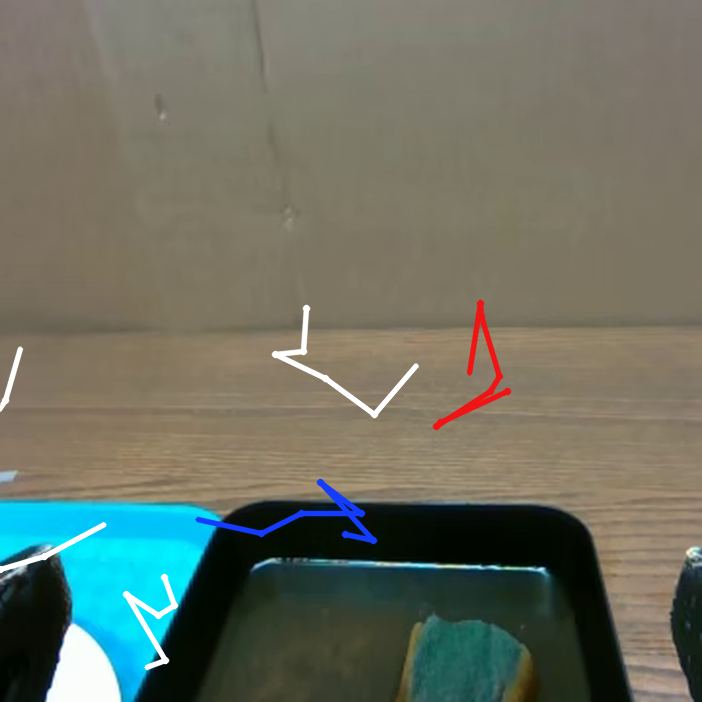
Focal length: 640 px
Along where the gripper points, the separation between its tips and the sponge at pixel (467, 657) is 108 mm.
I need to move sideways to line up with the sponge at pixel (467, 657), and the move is 40 mm right.
